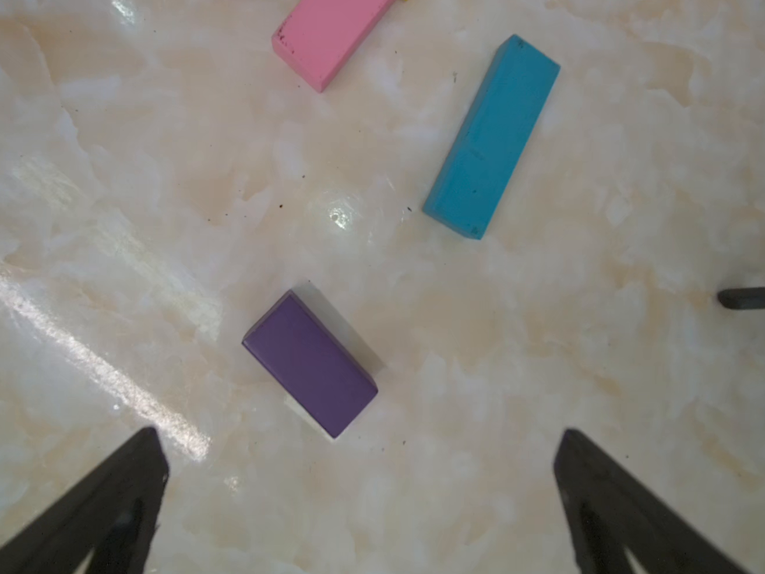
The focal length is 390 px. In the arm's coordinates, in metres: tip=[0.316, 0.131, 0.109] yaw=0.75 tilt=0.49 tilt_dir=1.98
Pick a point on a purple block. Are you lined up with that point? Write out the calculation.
Purple block: pixel (308, 362)
Spot straight below the gripper: (334, 356)
Gap right in the picture ≈ -0.012 m
Gap up in the picture ≈ -0.003 m
Picture right, in the arm's axes = (cos(yaw), sin(yaw)) = (cos(0.75), sin(0.75)) = (0.732, 0.682)
Picture up, in the arm's axes = (-sin(yaw), cos(yaw)) = (-0.682, 0.732)
Move = gap right · picture right + gap up · picture up = -0.012 · (0.732, 0.682) + (-0.003) · (-0.682, 0.732) = (-0.007, -0.010) m
Target = tip + move = (0.316, 0.131) + (-0.007, -0.010) = (0.309, 0.121) m
Distance to move = √((-0.007)² + (-0.010)²) = 0.012 m
Lined up (within 0.02 m)? 0.012 < 0.02, so yes
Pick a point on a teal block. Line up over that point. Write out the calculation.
Teal block: pixel (492, 136)
Spot straight below the gripper: (334, 356)
Gap right in the picture ≈ 0.077 m
Gap up in the picture ≈ 0.097 m
Picture right, in the arm's axes = (cos(yaw), sin(yaw)) = (cos(0.75), sin(0.75)) = (0.732, 0.682)
Picture up, in the arm's axes = (-sin(yaw), cos(yaw)) = (-0.682, 0.732)
Move = gap right · picture right + gap up · picture up = 0.077 · (0.732, 0.682) + 0.097 · (-0.682, 0.732) = (-0.010, 0.124) m
Target = tip + move = (0.316, 0.131) + (-0.010, 0.124) = (0.306, 0.255) m
Distance to move = √((-0.010)² + 0.124²) = 0.124 m
Lined up before moving (within 0.02 m)? 0.124 ≥ 0.02, so no
